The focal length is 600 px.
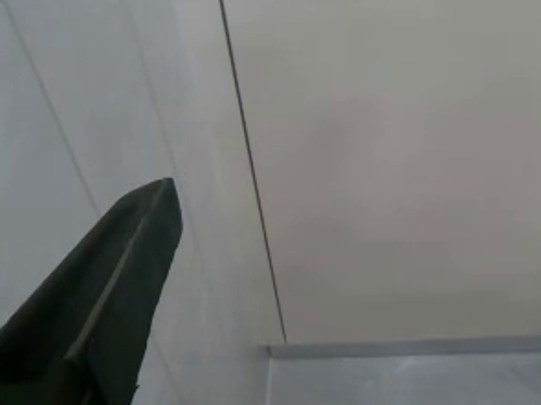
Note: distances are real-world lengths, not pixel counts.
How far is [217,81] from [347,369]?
46.0 centimetres

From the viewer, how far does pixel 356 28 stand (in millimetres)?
461

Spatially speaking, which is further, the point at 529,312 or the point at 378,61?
the point at 529,312

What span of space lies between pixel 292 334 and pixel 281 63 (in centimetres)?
38.2

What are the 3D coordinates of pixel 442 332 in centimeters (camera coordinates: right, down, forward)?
(21.8, 16.4, 73.0)

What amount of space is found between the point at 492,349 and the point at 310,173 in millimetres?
407

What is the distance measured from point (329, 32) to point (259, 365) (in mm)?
434

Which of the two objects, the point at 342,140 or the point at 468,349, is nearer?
the point at 342,140

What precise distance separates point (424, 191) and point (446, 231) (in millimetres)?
65

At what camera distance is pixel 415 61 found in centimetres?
47.6

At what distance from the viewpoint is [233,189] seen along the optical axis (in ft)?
1.923

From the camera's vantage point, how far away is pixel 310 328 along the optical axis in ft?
2.419

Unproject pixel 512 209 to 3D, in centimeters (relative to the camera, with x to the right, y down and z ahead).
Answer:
(24.6, 0.7, 58.1)

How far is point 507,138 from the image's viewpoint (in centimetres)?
52.0

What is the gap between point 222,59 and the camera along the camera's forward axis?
49.1 cm

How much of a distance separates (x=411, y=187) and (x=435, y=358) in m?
0.331

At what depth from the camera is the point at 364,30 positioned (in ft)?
1.516

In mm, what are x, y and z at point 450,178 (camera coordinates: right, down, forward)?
(173, -23, 560)

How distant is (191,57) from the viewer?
49.7 centimetres

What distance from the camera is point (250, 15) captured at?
18.18 inches

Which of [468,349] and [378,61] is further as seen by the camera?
[468,349]
